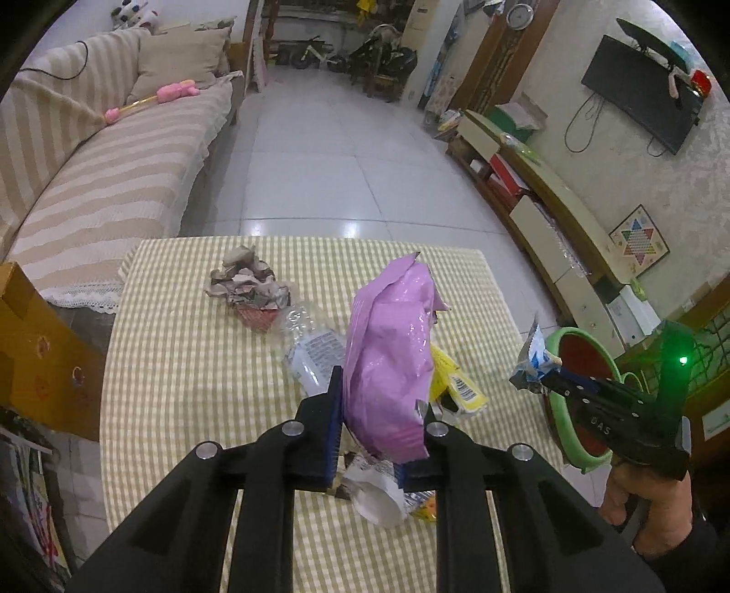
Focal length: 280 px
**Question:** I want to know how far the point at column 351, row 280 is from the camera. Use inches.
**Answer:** 13.8 inches

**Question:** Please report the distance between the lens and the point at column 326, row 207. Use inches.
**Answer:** 44.2 inches

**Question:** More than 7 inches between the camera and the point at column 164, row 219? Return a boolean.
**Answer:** True

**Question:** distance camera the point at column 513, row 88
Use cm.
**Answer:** 143.8 centimetres

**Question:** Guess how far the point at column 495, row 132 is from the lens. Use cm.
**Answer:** 137.1 centimetres

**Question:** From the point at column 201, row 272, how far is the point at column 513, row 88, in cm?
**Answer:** 241.6 centimetres

